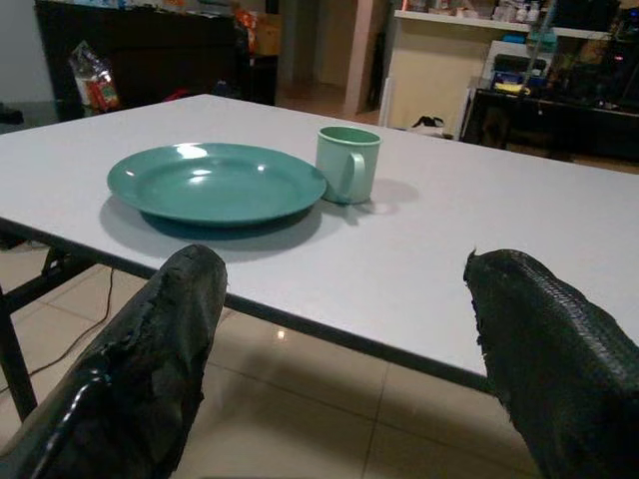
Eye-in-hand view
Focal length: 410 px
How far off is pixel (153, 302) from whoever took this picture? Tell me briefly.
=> Looks like 68 mm.
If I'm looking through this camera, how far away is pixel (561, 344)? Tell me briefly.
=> Looks like 66 mm.
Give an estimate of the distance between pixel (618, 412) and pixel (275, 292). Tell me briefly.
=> Just about 294 mm.
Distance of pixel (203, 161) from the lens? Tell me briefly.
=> Approximately 537 mm.
